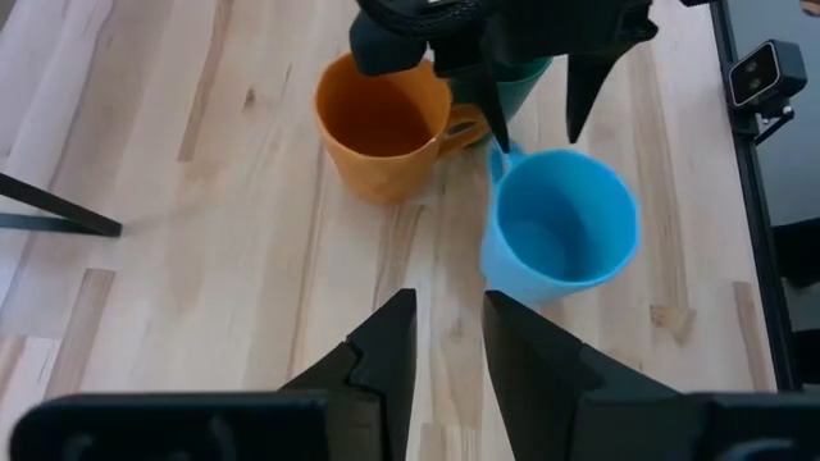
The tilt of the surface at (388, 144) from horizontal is 17°.
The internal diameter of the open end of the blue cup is 3 inches.
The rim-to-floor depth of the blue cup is 3 inches.
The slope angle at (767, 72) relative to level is 85°.
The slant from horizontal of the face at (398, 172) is 86°.
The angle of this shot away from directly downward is 18°.
